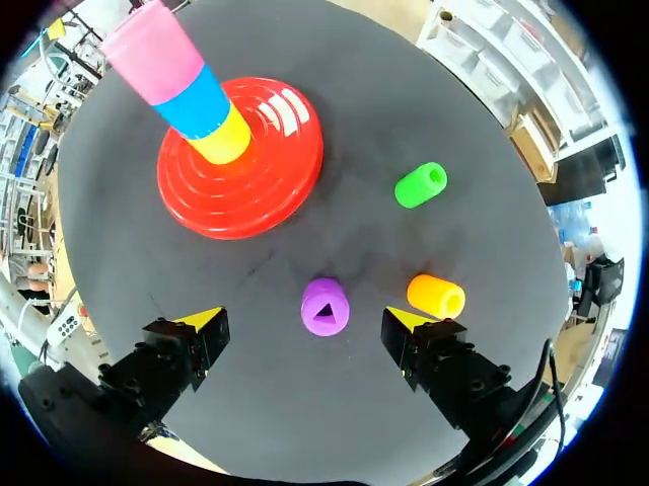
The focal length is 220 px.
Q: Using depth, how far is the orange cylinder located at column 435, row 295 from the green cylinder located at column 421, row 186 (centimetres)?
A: 8.2
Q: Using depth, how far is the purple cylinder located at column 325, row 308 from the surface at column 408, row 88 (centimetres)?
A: 25.8
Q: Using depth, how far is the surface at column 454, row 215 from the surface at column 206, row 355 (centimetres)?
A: 23.7
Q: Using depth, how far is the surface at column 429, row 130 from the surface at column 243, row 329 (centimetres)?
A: 28.4
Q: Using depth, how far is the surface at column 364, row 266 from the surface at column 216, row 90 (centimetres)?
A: 17.8
